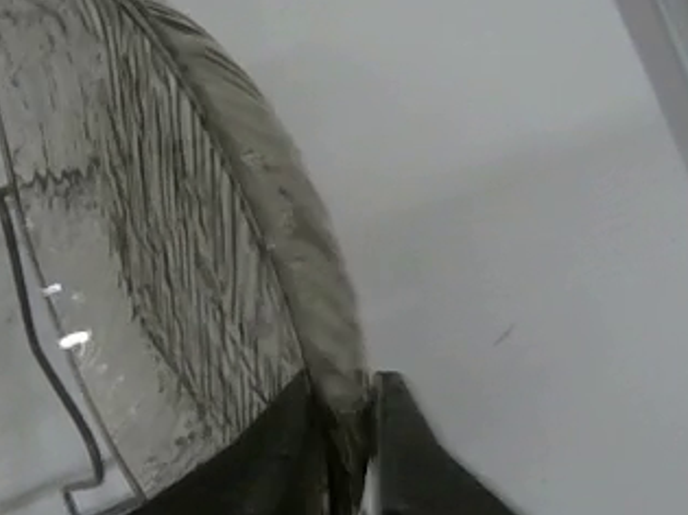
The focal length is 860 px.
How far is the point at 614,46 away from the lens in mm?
372

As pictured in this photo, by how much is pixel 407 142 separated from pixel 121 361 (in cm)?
15.9

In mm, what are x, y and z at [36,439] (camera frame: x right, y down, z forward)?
(-103, 61, 289)

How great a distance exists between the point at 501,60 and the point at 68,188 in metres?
0.202

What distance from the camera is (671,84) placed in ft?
1.252

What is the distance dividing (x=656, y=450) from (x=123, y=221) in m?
0.244

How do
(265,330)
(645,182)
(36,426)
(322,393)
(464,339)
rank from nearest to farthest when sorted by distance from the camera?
(322,393), (265,330), (36,426), (464,339), (645,182)

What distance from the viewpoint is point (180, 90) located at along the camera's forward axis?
0.160 meters

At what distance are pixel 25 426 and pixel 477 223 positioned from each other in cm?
18.2

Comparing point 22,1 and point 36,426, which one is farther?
point 36,426

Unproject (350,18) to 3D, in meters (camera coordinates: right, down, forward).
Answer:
(0.003, -0.095, 0.344)

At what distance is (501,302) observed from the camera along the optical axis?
13.33 inches

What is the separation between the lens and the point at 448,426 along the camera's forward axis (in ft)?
1.065

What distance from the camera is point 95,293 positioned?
0.751 ft

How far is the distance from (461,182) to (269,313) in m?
0.201

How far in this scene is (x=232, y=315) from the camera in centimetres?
17.1

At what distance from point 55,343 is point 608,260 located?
0.218 meters

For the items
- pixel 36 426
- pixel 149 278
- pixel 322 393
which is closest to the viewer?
pixel 322 393

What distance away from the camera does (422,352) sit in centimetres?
32.7

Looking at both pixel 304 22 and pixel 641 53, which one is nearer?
pixel 304 22

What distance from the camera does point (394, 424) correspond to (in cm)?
11.3

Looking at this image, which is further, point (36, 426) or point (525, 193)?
point (525, 193)

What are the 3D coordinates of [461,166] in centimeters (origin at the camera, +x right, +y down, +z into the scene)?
(4.8, -3.6, 34.5)
